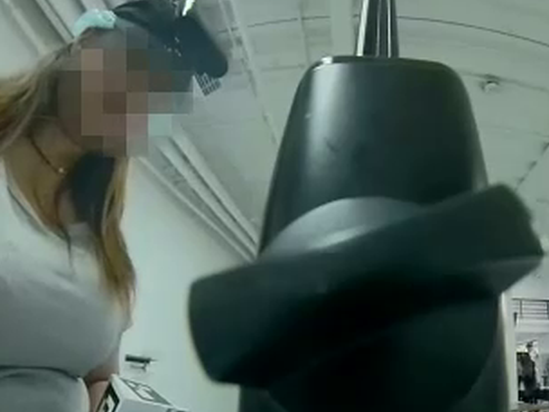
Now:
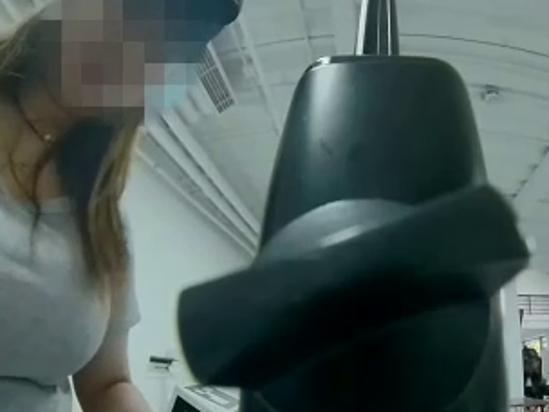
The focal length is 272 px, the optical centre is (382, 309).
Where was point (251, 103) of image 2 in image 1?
[240, 88]
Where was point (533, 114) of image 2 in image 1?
[533, 105]
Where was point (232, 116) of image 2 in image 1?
[219, 102]
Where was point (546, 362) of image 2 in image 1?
[539, 366]
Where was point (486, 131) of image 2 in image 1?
[484, 121]
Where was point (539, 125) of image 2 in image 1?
[539, 119]
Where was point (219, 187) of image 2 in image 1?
[200, 175]
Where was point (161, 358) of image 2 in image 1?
[138, 358]
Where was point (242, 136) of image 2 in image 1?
[227, 121]
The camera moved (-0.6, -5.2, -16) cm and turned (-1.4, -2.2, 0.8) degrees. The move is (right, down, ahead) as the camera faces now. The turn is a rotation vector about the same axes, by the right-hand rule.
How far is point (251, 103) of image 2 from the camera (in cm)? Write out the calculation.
In image 1: (240, 88)
Lens distortion: too large to triangulate
Depth ≈ 147.2 cm
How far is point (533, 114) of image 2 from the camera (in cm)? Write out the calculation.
In image 1: (533, 105)
Lens distortion: too large to triangulate
Depth ≈ 151.9 cm
